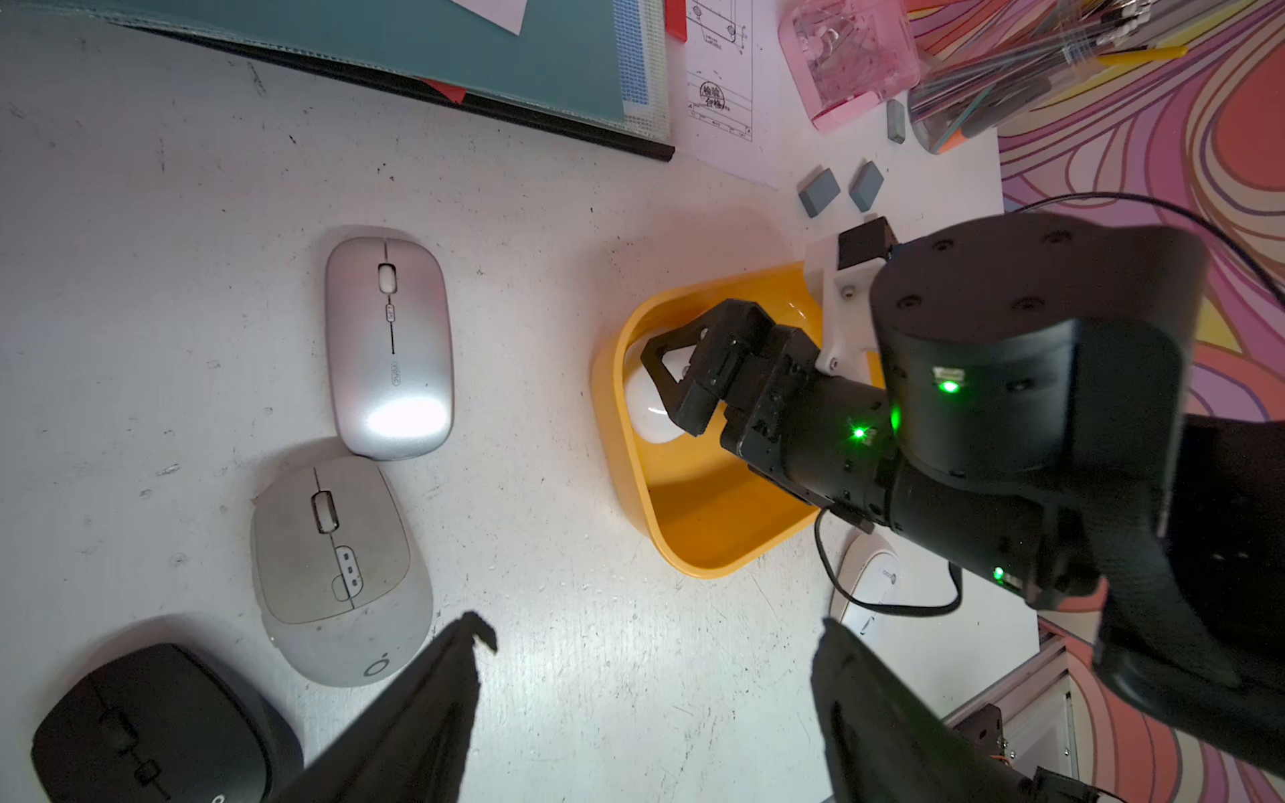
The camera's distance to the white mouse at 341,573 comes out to 20.4 cm.
